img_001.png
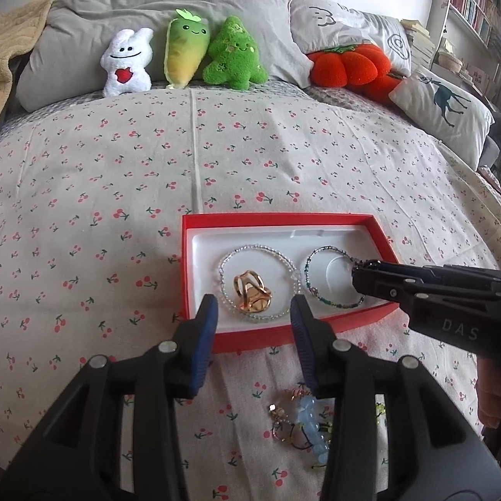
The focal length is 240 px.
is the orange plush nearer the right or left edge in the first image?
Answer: right
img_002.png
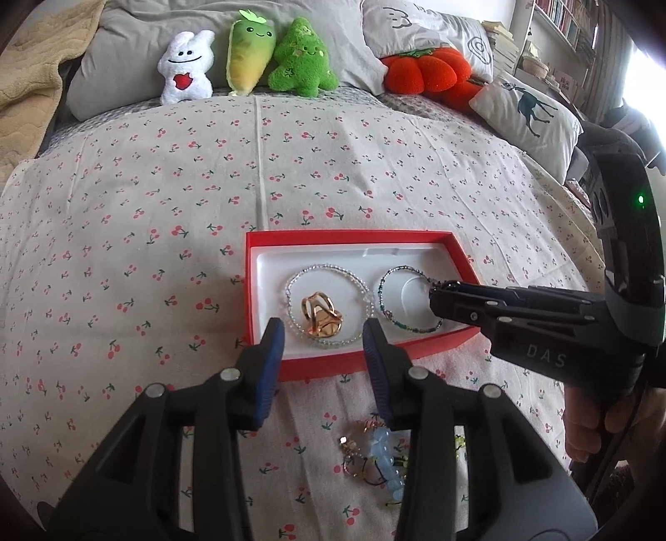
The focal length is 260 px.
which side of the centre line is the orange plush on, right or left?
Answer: right
